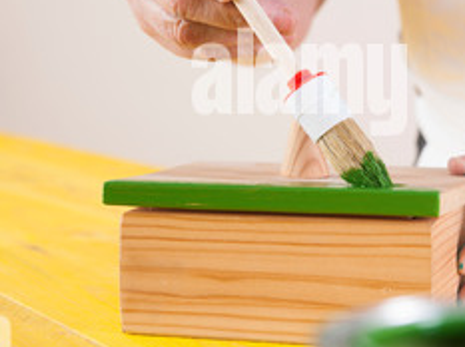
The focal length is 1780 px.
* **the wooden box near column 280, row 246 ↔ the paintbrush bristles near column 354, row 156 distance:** 2.6 in
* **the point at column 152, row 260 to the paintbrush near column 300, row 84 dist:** 5.2 in
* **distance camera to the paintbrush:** 40.3 in
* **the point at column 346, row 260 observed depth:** 38.0 in
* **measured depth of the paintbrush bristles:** 39.1 in
